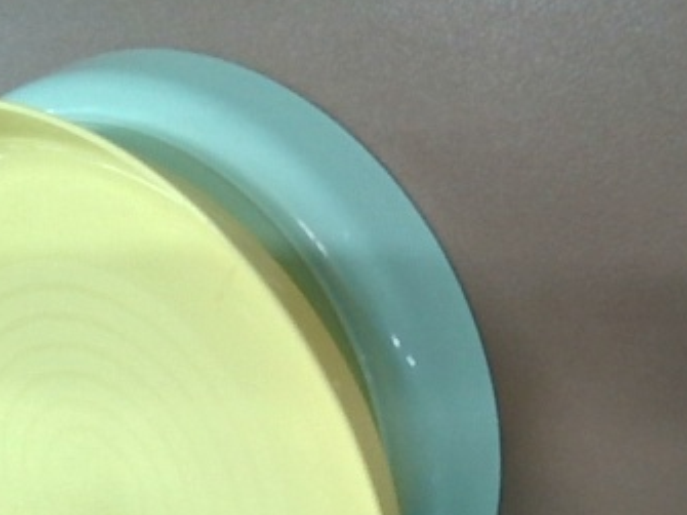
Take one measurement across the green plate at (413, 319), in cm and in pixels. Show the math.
Physical size ≈ 13.5 cm
Edge pixels: (126, 51), (499, 486)
Size in pixels = √((499 - 126)² + (486 - 51)²) = 573 px
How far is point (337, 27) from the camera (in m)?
0.170
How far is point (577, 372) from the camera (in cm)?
16.5
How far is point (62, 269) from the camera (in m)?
0.178
